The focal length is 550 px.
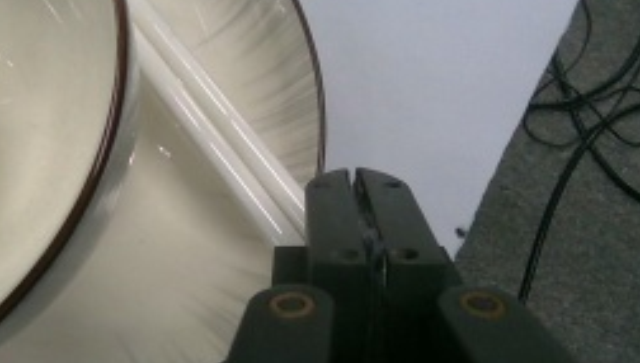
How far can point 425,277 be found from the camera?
0.257 ft

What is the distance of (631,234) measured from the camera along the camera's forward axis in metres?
0.907

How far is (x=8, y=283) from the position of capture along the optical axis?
123 mm

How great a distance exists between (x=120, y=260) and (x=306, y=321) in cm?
9.3

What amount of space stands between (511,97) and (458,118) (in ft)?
0.068

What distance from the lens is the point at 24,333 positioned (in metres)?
0.138

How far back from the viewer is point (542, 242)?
878mm

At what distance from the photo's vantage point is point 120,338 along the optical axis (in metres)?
0.138

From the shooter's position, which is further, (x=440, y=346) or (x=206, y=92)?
(x=206, y=92)

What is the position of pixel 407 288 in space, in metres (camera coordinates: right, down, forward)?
(0.012, 0.015, 0.078)

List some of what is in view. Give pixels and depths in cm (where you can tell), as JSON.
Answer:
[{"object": "plate", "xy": [270, 13], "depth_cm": 15.0}, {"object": "chopsticks", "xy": [206, 128], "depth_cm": 14.4}, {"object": "bowl", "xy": [90, 123]}]

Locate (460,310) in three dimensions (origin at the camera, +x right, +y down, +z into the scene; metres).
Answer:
(0.018, 0.016, 0.070)

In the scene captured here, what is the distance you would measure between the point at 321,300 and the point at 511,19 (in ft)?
0.507

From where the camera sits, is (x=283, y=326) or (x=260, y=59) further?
(x=260, y=59)

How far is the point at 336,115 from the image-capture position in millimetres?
174

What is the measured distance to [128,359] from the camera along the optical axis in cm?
13.5

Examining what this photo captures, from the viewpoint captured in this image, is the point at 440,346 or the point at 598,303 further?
the point at 598,303
